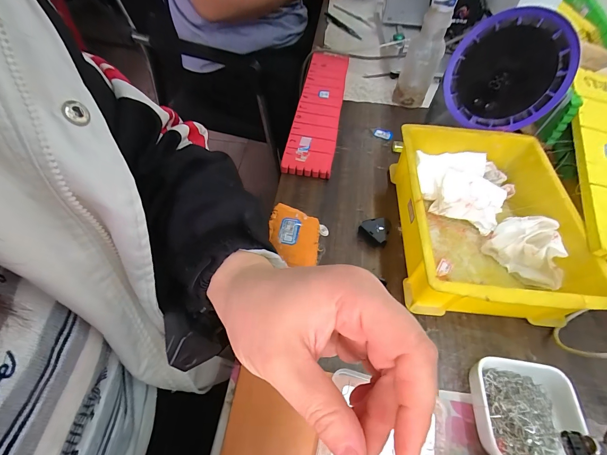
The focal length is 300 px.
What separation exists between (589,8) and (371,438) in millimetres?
1003

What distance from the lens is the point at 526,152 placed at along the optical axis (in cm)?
39.7

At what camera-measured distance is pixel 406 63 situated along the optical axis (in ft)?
1.78

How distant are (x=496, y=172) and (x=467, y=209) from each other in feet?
0.35

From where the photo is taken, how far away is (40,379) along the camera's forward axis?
0.17m

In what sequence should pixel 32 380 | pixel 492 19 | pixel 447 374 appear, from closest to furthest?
pixel 32 380, pixel 447 374, pixel 492 19

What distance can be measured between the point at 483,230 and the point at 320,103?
13.34 inches

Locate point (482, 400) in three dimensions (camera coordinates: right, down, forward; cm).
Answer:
(15.7, 15.2, 25.8)

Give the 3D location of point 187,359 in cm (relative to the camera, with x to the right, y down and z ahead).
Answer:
(-8.3, 9.5, 20.9)

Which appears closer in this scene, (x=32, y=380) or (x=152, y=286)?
(x=32, y=380)

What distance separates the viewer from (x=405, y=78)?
1.796 feet

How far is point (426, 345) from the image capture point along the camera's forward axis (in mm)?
120

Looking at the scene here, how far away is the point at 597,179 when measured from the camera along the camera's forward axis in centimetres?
33.8

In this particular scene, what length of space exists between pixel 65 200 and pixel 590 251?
0.44m

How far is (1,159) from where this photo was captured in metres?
0.15

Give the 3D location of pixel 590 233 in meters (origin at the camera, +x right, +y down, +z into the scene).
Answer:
(0.289, 0.007, 0.304)

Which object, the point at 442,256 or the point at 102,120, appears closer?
the point at 102,120

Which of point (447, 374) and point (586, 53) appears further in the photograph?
point (586, 53)

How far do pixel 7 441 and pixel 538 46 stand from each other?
0.61 meters

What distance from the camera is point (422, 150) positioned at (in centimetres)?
42.2

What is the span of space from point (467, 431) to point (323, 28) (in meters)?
0.88

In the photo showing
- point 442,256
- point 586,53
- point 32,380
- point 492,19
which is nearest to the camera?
point 32,380

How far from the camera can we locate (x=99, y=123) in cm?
18.3
